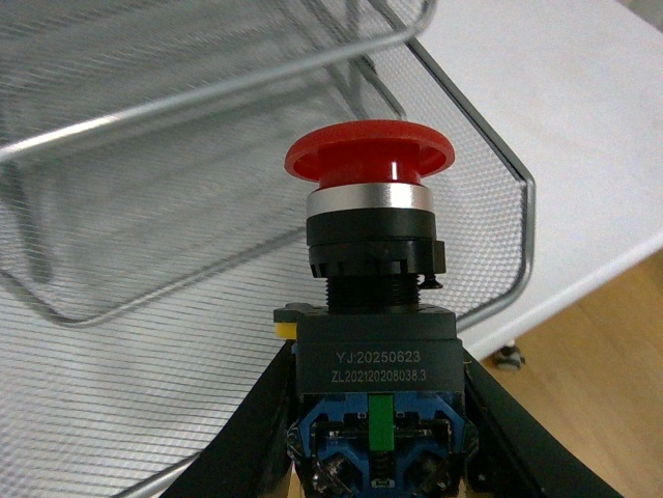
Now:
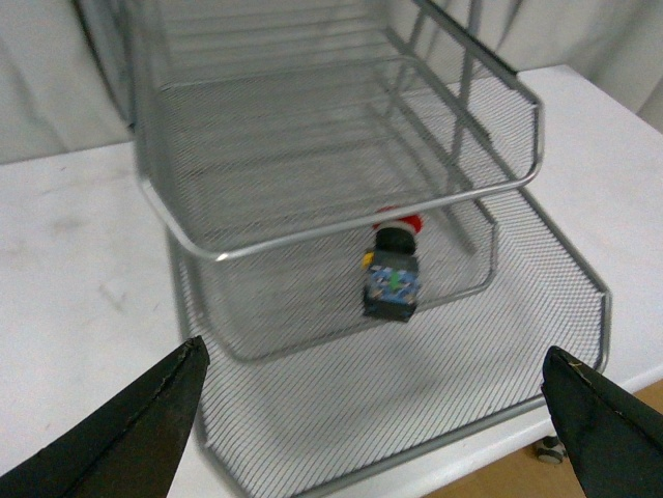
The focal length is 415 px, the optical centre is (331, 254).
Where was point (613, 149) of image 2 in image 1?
[556, 22]
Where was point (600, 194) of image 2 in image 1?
[539, 75]
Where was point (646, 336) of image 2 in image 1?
[588, 235]
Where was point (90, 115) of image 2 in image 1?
out of view
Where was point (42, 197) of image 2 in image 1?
out of view
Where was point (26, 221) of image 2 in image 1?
out of view
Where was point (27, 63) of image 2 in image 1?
out of view
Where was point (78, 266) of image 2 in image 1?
out of view
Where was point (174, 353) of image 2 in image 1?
on the gripper
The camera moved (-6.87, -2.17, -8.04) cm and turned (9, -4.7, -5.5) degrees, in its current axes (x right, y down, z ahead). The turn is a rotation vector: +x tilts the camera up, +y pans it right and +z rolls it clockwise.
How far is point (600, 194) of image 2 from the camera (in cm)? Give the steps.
In image 1: (539, 75)
Lens distortion: small
Without the rotation = (539, 75) rotated by (-9, 4.7, 5.5) degrees = (585, 163)
Shift in y = 163 − 194 = -31 px
Pixels from centre = 163 − 254 = -91 px
Depth = (focal length × move down − pixels from centre × move ahead) ÷ shift = (415 × (-2.17) − (-91) × (-8.04)) ÷ (-31) = (-900.55 − 731.64) ÷ (-31) = -1632.19 ÷ (-31) = 52.7 cm
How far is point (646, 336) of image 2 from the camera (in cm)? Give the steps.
In image 1: (588, 235)
Lens distortion: small
Without the rotation = (588, 235) rotated by (-9, 4.7, 5.5) degrees = (638, 329)
Shift in x = 638 − 646 = -8 px, too small to triangulate
Depth by eye ≈ 38.8 cm
